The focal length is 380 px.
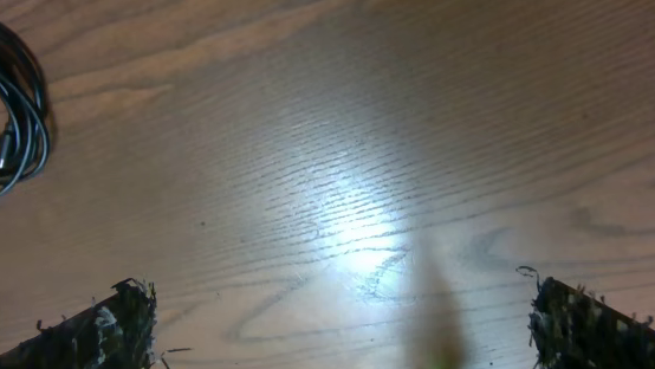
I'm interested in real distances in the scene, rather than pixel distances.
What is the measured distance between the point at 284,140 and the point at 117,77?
122mm

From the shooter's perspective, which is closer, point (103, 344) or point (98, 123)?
point (103, 344)

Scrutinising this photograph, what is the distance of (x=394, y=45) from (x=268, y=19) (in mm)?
80

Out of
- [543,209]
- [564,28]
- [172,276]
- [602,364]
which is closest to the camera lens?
[602,364]

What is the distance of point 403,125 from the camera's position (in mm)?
260

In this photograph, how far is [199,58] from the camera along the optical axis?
253 mm

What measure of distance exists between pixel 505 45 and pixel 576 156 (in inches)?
3.67

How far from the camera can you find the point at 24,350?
0.211 feet

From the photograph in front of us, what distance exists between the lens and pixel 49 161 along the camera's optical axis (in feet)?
0.985

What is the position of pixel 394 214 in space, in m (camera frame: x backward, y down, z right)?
(-0.290, 0.023, 0.051)

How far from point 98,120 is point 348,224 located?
20.0cm

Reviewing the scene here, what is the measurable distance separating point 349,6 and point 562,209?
0.206 meters

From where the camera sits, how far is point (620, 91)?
0.236 m

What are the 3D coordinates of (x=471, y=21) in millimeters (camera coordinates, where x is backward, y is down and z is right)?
(-227, -98, 87)

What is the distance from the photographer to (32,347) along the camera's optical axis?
0.066m

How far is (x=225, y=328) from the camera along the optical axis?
0.360 metres

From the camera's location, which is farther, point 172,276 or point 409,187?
point 172,276

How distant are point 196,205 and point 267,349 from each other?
0.528ft

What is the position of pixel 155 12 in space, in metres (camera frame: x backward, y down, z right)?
(-0.243, -0.110, -0.109)

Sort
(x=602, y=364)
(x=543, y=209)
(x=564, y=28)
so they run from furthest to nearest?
(x=543, y=209), (x=564, y=28), (x=602, y=364)

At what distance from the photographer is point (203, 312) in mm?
354

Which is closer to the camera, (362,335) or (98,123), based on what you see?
(98,123)

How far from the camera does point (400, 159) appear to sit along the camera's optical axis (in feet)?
0.886
